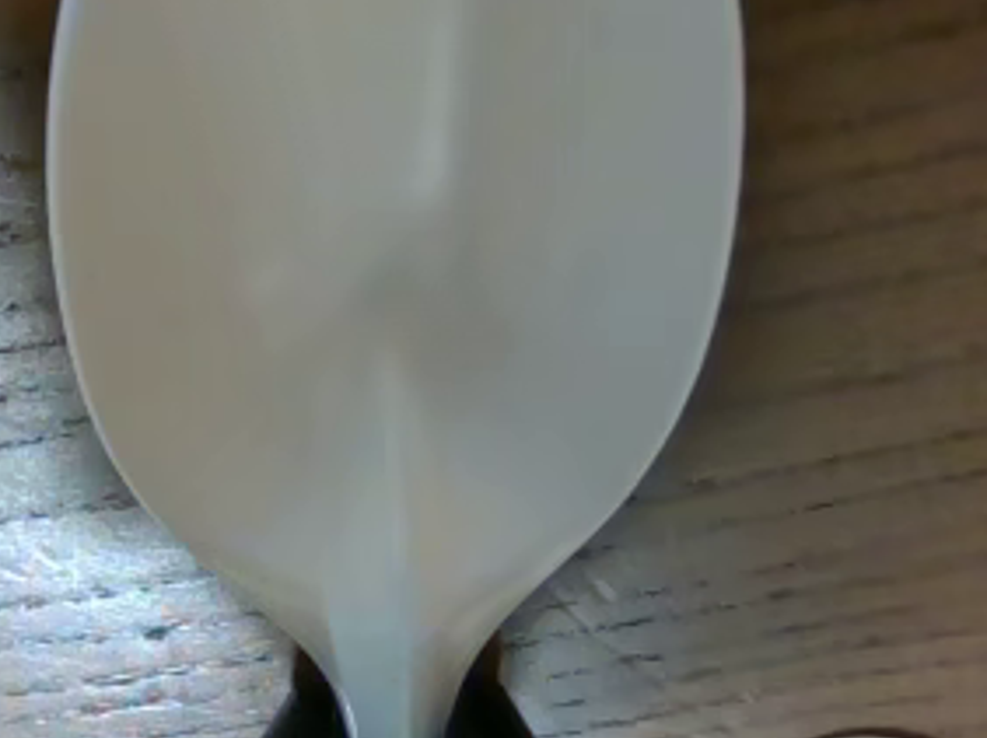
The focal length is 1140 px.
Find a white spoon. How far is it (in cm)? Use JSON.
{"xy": [397, 68], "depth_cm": 6.7}
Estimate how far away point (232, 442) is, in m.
0.079
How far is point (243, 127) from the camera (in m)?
0.069
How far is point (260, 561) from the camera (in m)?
0.083
